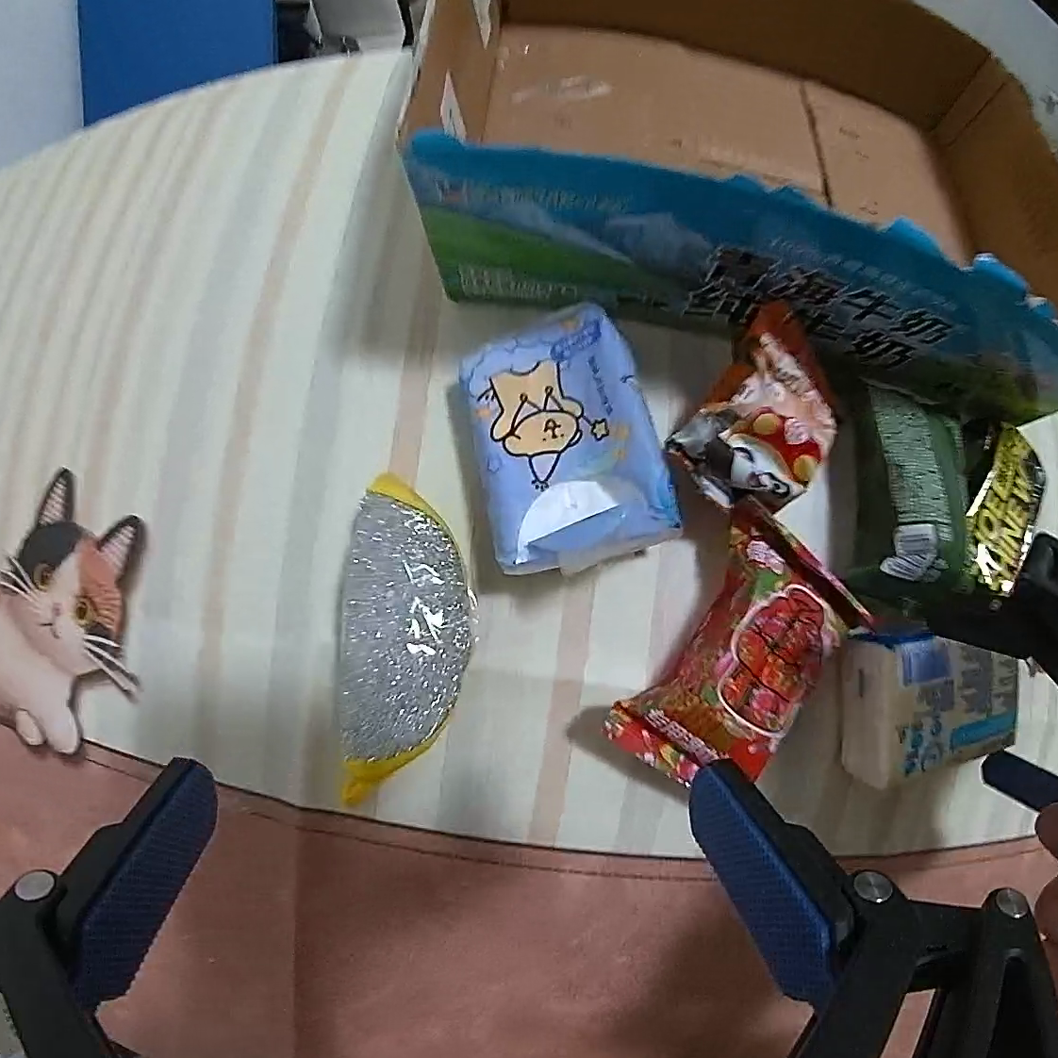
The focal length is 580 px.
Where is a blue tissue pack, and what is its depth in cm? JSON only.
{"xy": [565, 458], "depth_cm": 21.1}
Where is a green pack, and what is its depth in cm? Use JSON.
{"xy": [904, 477], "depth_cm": 18.7}
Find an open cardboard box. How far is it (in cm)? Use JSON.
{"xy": [749, 190], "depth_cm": 12.2}
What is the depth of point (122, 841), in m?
0.08
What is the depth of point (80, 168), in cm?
29.5
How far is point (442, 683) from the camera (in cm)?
23.7
